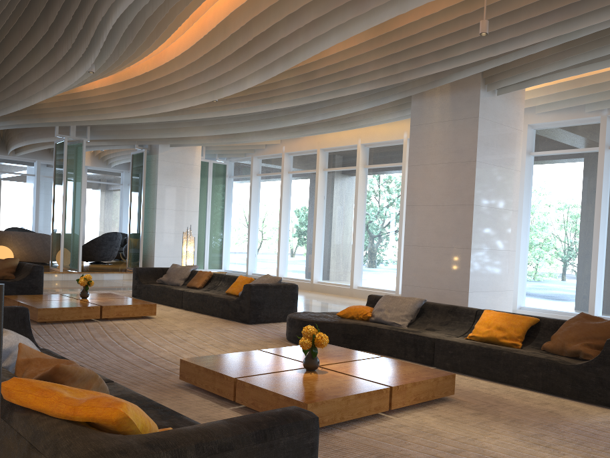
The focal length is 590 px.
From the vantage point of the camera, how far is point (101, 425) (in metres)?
2.05

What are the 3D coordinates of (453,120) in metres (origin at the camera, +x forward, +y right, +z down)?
(8.71, 2.19, -1.59)

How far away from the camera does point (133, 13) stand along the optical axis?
264 inches

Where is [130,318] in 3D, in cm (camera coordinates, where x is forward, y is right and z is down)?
(852, -248, 128)

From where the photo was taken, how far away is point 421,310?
697 centimetres

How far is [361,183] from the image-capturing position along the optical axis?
13595 mm

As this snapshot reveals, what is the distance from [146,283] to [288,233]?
542 cm

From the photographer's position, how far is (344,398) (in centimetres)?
389

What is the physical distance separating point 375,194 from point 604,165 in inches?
204

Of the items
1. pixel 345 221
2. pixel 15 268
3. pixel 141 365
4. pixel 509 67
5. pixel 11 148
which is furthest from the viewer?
pixel 11 148

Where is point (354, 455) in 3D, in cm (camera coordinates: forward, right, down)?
(339, 29, 132)

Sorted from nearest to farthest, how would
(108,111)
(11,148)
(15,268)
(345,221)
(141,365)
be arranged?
(141,365) → (15,268) → (108,111) → (345,221) → (11,148)

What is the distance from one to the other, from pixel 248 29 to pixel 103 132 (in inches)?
329

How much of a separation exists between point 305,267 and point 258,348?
27.9ft

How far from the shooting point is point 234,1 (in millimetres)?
7198

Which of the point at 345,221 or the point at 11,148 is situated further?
the point at 11,148

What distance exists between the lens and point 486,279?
8.64 metres

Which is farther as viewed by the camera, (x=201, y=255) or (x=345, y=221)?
(x=201, y=255)

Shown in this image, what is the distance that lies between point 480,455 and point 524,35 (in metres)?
4.84

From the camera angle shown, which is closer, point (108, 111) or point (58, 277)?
point (108, 111)

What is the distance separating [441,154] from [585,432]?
550cm

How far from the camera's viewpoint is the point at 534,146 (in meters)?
10.6

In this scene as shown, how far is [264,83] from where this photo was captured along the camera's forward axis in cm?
1017
